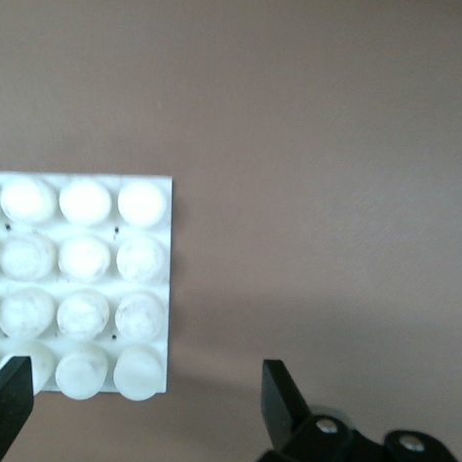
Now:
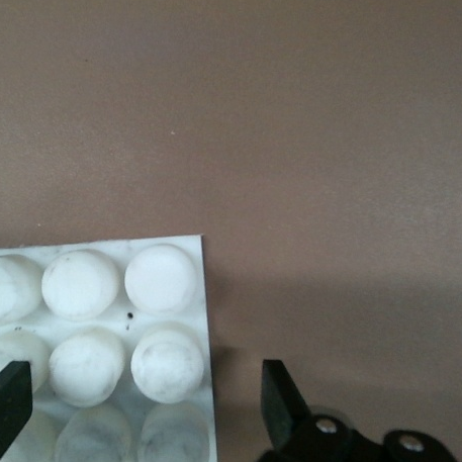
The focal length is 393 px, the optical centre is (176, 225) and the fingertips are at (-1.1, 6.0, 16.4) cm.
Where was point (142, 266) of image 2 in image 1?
[129, 194]
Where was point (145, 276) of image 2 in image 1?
[131, 200]
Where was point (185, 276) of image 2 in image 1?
[158, 204]
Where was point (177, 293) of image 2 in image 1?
[152, 214]
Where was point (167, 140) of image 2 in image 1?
[156, 110]
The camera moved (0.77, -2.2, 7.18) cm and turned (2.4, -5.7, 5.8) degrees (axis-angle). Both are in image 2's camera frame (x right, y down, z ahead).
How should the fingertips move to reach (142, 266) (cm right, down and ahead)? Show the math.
Same point in image 1: (129, 194)
Lens distortion: small
With the camera's turn undone = (129, 194) rotated by (-2.4, 5.7, -5.8) degrees = (166, 214)
Disparity in y = 214 - 266 = -52 px
Pixels from centre = 214 - 225 = -11 px
Depth = (focal length * move down - pixels from centre * move ahead) / disparity = (393 * (-2.2) - (-11) * 7.18) / (-52) = (-864.6 - (-78.98)) / (-52) = -785.62 / (-52) = 15.1 cm
Right of the camera = (x - centre x) * depth / focal length = (142 - 176) * 15.1 / 393 = -1.3 cm
Down from the camera = (y - centre y) * depth / focal length = (266 - 225) * 15.1 / 393 = 1.6 cm
From the fingertips = (right, down, depth) - fingertips = (-1.3, 1.6, 15.1) - (-1.1, 6.0, 16.4) = (-0.2, -4.4, -1.3) cm
Between the fingers? no
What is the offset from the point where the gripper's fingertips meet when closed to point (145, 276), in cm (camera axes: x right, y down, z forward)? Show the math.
Same point in image 1: (131, 200)
Lens distortion: small
With the camera's turn undone = (131, 200) rotated by (-2.4, 5.7, -5.8) degrees = (169, 219)
Disparity in y = 219 - 276 = -57 px
Pixels from centre = 219 - 225 = -6 px
Depth = (focal length * move down - pixels from centre * move ahead) / disparity = (393 * (-2.2) - (-6) * 7.18) / (-57) = (-864.6 - (-43.08)) / (-57) = -821.52 / (-57) = 14.4 cm
Right of the camera = (x - centre x) * depth / focal length = (145 - 176) * 14.4 / 393 = -1.1 cm
Down from the camera = (y - centre y) * depth / focal length = (276 - 225) * 14.4 / 393 = 1.9 cm
From the fingertips = (right, down, depth) - fingertips = (-1.1, 1.9, 14.4) - (-1.1, 6.0, 16.4) = (0.0, -4.1, -2.0) cm
Between the fingers? no
